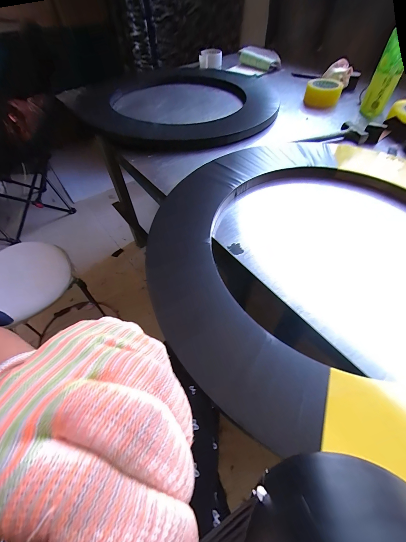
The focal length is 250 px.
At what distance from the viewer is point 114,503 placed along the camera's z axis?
6.4 centimetres

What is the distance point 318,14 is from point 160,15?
0.77 m

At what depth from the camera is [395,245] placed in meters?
0.48

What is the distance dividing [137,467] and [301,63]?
144.2cm

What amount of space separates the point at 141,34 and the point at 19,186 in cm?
101.9

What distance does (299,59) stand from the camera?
41.82 inches

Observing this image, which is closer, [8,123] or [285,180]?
[285,180]

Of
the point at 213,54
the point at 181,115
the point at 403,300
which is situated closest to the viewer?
the point at 403,300

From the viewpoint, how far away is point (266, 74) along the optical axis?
3.022ft

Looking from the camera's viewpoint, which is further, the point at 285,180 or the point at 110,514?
the point at 285,180

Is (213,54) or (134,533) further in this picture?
(213,54)

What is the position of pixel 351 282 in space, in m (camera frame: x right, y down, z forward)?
(0.317, 0.025, 0.525)

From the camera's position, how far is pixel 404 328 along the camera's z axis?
1.520ft

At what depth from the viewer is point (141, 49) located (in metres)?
1.14

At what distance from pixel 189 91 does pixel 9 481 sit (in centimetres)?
94.5

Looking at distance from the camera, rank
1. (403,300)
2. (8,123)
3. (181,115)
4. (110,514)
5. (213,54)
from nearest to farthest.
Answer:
(110,514) → (403,300) → (181,115) → (213,54) → (8,123)

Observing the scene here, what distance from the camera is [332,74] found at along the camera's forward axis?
0.76 metres

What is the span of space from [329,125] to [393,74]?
168mm

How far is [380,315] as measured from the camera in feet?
1.61

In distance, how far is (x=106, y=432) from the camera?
0.235 feet

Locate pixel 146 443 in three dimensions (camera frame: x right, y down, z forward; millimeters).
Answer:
(-17, 50, 72)

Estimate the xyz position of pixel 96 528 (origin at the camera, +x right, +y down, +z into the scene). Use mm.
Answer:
(-26, 63, 61)

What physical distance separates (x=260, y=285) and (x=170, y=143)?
381mm
